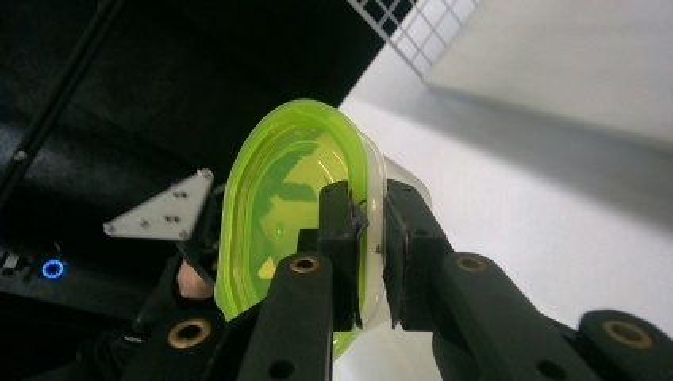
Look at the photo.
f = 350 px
**Question:** Please give distance of the surface at (x=227, y=26) from the surface at (x=530, y=230). Tell me briefly.
**Answer:** Best guess: 1115 millimetres.

**Question:** From where this photo was taken, how far away is the surface at (x=40, y=146)? Tell me briefly.
**Answer:** Looks like 972 millimetres.

**Question:** Find the distance between the surface at (x=84, y=284) and the surface at (x=72, y=56). Answer in a sentence.
**Answer:** I get 796 millimetres.

**Question:** What distance separates the surface at (x=154, y=21) from the camera? Tell me briefly.
**Answer:** Roughly 991 millimetres.

